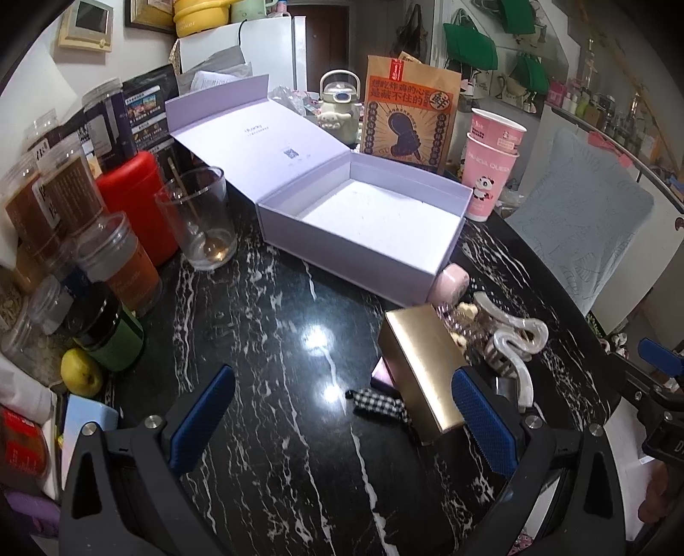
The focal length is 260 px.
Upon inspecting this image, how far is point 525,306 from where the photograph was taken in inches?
10.69

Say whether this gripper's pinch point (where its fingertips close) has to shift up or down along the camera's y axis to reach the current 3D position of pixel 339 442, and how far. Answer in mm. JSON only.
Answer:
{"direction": "down", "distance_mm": 87}

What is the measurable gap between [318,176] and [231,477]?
390 millimetres

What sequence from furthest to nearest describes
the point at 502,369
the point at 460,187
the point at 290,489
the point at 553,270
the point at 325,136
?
the point at 553,270, the point at 325,136, the point at 460,187, the point at 502,369, the point at 290,489

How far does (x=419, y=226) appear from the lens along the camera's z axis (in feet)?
1.181

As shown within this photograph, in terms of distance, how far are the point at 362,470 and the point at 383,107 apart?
1.549 ft

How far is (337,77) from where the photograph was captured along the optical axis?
46.5cm

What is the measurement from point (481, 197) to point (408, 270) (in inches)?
8.97

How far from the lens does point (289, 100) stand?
0.464m

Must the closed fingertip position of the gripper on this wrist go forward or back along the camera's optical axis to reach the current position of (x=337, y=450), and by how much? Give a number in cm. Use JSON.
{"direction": "forward", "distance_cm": 4.9}

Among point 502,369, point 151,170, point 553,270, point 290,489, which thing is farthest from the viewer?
point 553,270

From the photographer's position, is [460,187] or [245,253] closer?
[245,253]

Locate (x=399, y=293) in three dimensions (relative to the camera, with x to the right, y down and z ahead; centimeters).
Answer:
(5.9, 0.4, 26.1)

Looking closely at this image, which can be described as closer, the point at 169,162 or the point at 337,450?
the point at 337,450

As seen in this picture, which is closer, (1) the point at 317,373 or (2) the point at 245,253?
(1) the point at 317,373

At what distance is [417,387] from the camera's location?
16.1 centimetres

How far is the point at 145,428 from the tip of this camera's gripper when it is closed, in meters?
0.096

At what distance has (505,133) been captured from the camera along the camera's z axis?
25.6 cm

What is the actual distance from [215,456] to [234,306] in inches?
6.21

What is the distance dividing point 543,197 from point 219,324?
0.964m

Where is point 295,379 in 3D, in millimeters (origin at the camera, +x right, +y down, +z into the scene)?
(-40, 79, 219)

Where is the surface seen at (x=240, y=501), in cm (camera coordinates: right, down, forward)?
(-7.8, 16.6, 14.4)

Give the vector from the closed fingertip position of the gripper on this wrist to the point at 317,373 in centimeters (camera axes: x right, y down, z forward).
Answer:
(-2.1, 3.9, 9.3)

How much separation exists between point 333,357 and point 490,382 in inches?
6.09

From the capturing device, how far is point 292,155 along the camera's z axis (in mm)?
352

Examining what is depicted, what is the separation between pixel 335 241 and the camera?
263 mm

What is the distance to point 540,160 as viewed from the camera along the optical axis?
3.830ft
